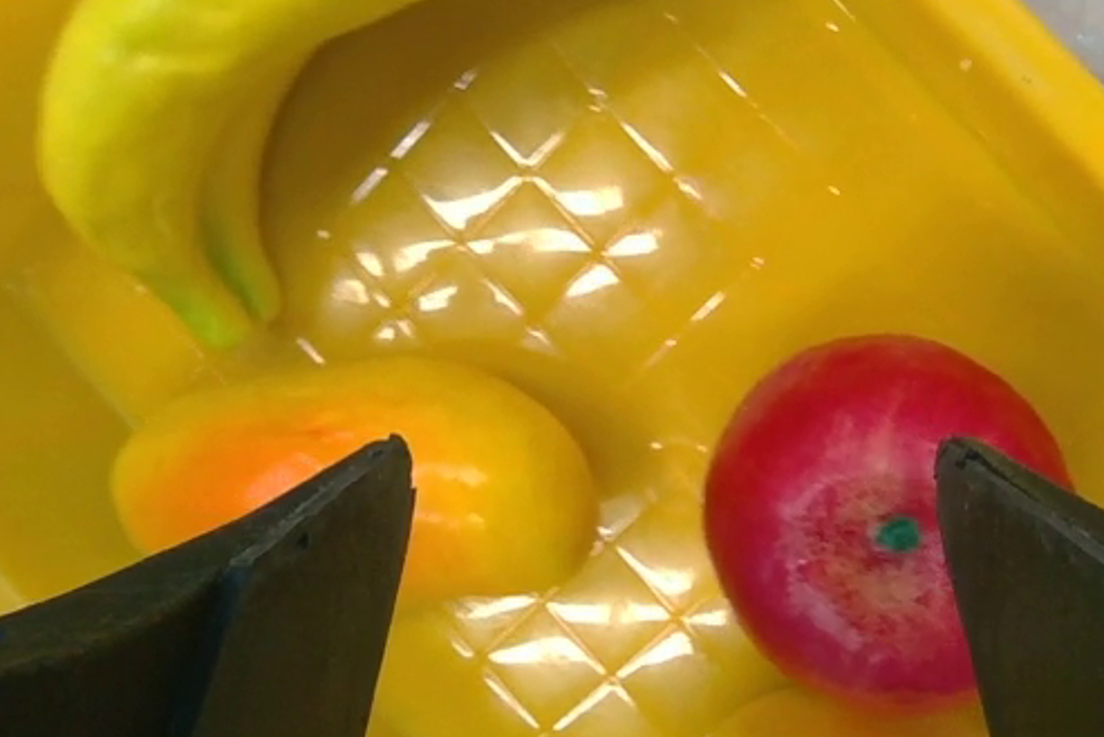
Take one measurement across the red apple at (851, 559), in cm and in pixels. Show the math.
Real size: about 6.8 cm
Endpoints: (800, 679), (943, 346)
Size in the image = sqrt((943 - 800)^2 + (679 - 346)^2) = 362 px
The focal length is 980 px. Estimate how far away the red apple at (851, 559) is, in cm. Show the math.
Distance = focal length * real size / size in the image = 980 * 6.8 / 362 = 18.4 cm
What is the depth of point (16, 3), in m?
0.205
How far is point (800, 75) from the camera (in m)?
0.231
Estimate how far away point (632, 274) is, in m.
0.244
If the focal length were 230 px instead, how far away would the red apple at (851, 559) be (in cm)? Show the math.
Distance = focal length * real size / size in the image = 230 * 6.8 / 362 = 4.3 cm
